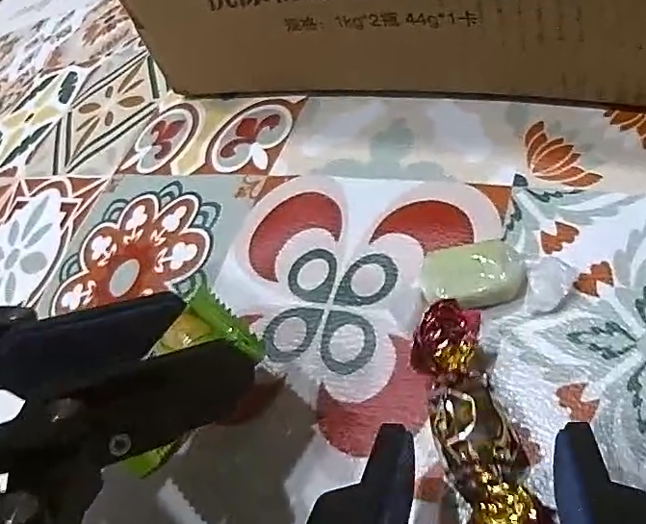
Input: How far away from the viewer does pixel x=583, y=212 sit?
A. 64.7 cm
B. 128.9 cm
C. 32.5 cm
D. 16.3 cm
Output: D.
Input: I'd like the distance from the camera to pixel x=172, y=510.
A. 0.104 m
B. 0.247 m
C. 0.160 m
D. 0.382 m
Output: C.
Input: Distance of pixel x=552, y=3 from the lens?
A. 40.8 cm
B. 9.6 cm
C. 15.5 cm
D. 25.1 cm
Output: C.
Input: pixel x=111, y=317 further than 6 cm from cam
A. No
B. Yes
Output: B.
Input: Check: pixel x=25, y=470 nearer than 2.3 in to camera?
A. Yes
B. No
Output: B.
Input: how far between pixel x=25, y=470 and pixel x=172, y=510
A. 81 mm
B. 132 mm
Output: A.
